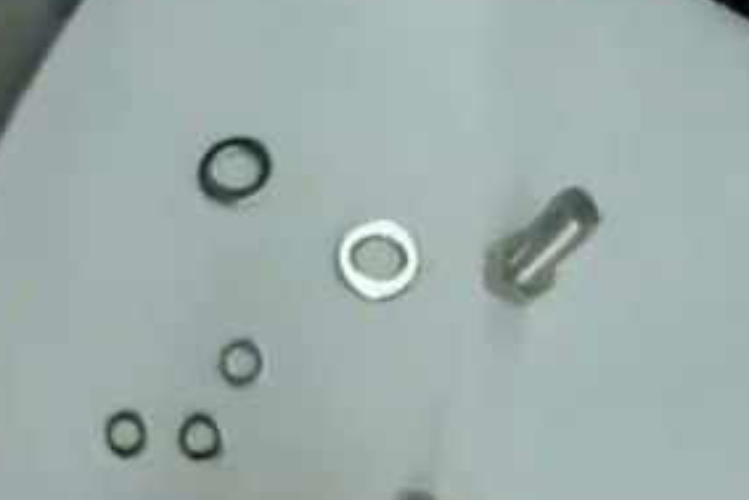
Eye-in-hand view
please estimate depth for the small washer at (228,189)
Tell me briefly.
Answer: I'd say 9.5 inches.
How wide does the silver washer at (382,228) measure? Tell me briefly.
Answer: 1.3 inches or so.
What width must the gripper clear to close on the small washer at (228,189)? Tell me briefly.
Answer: It measures about 1.3 inches.
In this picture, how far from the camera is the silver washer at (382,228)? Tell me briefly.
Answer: About 9.5 inches.
